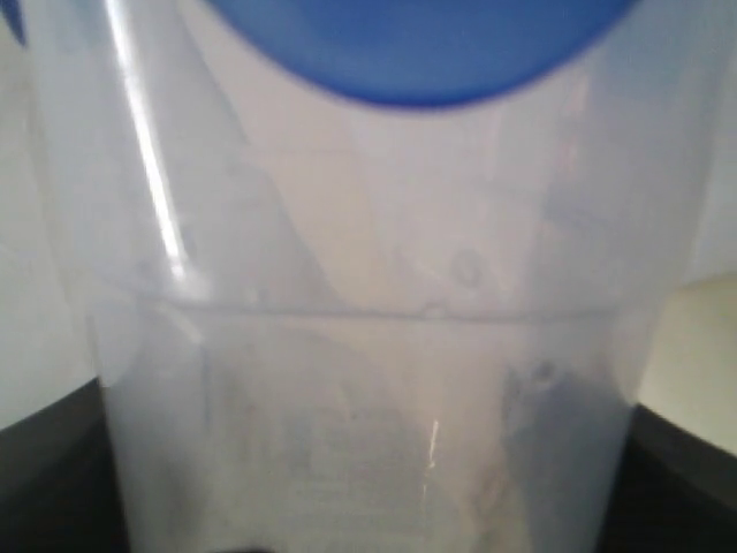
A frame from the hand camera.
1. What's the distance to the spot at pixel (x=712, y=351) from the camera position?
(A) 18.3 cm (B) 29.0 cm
A
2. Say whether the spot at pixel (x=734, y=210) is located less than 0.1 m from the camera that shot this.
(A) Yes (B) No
B
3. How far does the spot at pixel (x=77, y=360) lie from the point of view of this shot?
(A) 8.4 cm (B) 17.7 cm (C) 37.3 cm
C
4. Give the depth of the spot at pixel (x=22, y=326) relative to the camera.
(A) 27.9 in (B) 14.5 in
B
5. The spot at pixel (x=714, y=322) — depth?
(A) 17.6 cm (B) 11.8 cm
A
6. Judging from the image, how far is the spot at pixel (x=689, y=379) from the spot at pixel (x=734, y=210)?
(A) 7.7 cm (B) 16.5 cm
A
